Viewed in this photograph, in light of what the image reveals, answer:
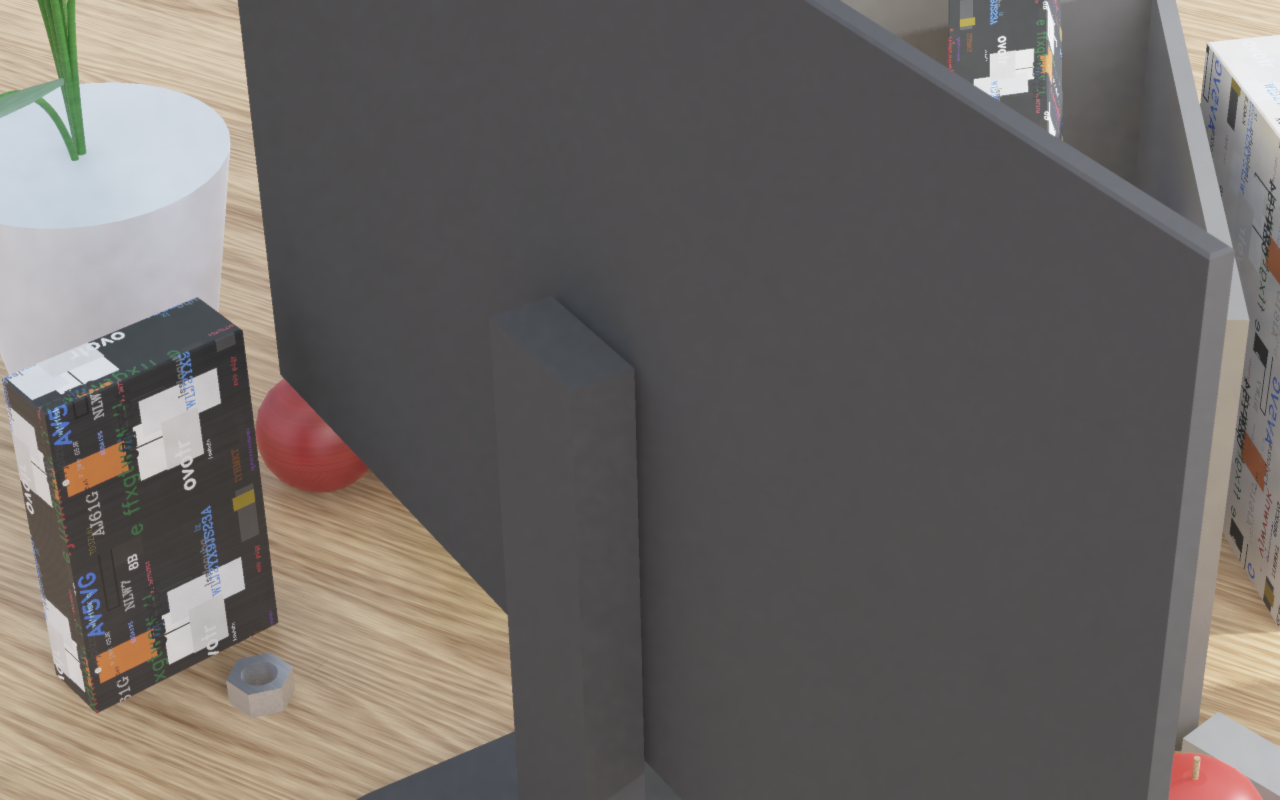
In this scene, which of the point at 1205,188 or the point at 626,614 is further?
the point at 1205,188

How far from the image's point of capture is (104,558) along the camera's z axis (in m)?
1.169

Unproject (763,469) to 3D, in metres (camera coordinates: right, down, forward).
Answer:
(0.039, 0.022, 0.867)

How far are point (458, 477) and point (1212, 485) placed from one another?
0.990ft

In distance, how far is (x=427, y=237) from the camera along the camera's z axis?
3.421ft

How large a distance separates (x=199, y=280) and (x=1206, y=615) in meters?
0.530

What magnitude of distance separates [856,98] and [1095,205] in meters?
0.100

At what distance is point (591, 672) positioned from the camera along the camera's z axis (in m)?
0.981

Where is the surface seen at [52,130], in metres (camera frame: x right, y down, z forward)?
(-0.295, -0.135, 1.373)

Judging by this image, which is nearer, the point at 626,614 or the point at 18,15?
the point at 626,614

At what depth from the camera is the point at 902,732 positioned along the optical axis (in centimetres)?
84.3

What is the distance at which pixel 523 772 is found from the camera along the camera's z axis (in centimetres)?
106.2

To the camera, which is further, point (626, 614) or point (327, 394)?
point (327, 394)

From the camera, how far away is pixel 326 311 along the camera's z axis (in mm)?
1164

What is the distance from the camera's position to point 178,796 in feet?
3.808

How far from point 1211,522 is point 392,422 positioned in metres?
0.338

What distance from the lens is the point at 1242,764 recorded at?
1136mm
